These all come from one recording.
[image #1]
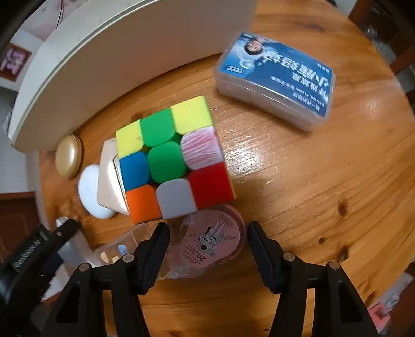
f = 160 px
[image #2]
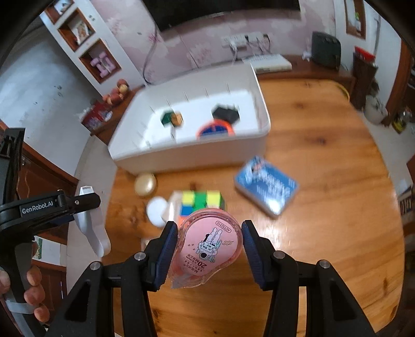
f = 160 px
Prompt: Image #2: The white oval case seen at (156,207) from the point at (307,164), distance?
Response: ~27.1 centimetres

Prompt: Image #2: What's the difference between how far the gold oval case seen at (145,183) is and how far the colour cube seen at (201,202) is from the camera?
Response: ~9.3 centimetres

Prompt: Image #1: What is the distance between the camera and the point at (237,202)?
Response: ~12.6 centimetres

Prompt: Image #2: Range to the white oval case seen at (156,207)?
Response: ~26.1 centimetres

